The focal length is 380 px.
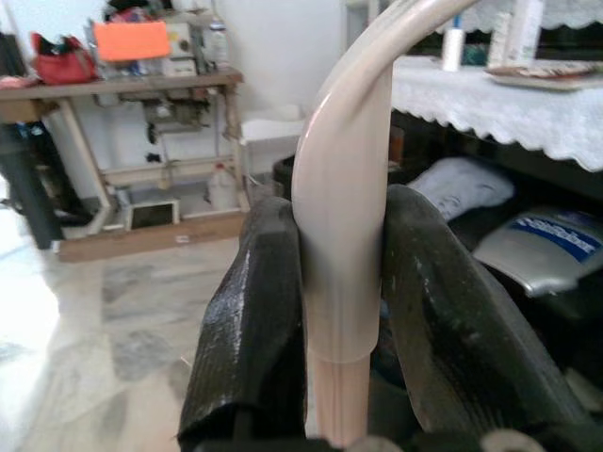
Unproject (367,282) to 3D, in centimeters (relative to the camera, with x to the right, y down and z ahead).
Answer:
(1.5, 1.5, 8.9)

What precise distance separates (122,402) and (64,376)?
23.0 cm

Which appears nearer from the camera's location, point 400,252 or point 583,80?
point 400,252

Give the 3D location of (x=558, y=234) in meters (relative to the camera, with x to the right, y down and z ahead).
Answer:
(0.465, 0.029, 0.702)

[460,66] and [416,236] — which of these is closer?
[416,236]

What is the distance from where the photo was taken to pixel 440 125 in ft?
3.027

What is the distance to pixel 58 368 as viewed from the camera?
1.126 meters

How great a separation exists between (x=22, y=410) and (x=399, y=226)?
1306 millimetres

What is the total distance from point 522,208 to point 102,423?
1.131 metres

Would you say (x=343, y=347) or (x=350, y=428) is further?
(x=350, y=428)

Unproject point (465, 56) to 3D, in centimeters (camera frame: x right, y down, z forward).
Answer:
(44.2, -44.8, 105.1)

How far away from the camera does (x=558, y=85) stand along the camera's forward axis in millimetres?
639

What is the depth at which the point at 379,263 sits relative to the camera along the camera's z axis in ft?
0.290

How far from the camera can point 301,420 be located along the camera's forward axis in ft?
0.232

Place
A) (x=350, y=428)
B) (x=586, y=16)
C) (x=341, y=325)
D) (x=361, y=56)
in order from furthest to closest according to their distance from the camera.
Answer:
1. (x=586, y=16)
2. (x=350, y=428)
3. (x=341, y=325)
4. (x=361, y=56)

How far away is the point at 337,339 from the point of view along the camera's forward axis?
0.100 meters

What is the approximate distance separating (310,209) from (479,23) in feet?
4.306

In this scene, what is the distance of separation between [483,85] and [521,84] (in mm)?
96

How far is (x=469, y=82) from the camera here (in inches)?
33.04

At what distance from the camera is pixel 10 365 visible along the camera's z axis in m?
1.147

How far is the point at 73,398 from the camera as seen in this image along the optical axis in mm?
1031

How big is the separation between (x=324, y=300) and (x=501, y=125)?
0.781 meters

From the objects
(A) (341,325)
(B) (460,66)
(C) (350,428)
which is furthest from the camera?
(B) (460,66)
